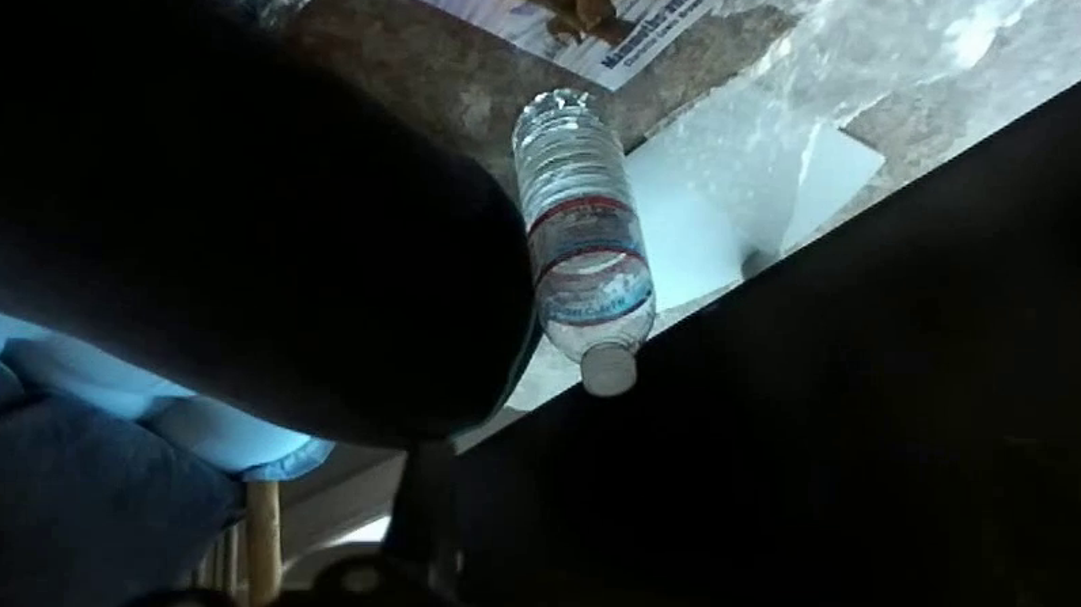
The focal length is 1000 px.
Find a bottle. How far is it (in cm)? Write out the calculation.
Pixel: (575, 193)
Edge pixels: (531, 251), (639, 234)
Size in the image = sqrt((639 - 531)^2 + (251 - 234)^2) = 109 px
Real size: about 6.1 cm
Distance from the camera = focal length * real size / size in the image = 1000 * 6.1 / 109 = 56.0 cm
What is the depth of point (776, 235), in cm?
70.7
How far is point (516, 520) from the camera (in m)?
0.702
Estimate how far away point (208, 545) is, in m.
1.072
